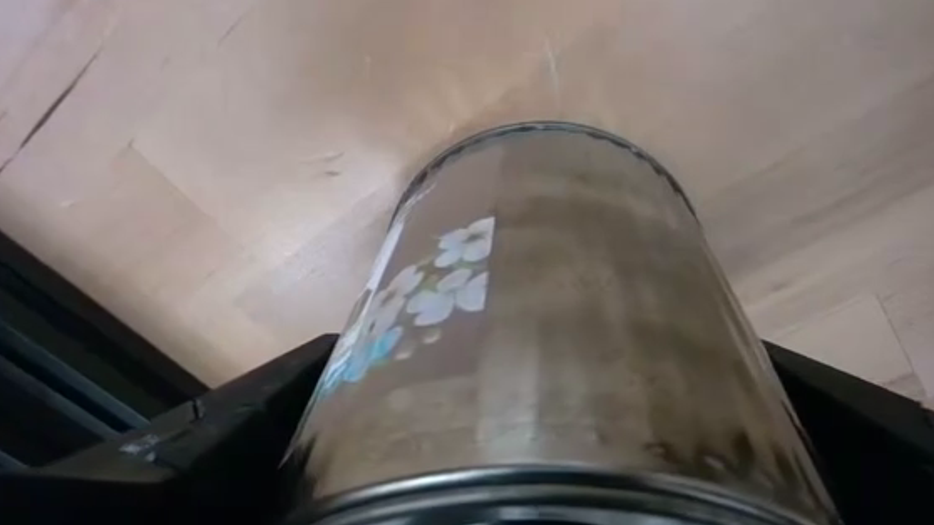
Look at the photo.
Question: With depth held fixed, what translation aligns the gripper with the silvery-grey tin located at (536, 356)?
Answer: 0.4 cm to the left; 2.3 cm up.

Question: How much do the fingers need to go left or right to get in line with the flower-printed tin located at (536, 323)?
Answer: 0.4 cm to the left.

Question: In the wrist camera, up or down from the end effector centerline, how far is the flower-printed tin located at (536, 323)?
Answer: 2.5 cm up.

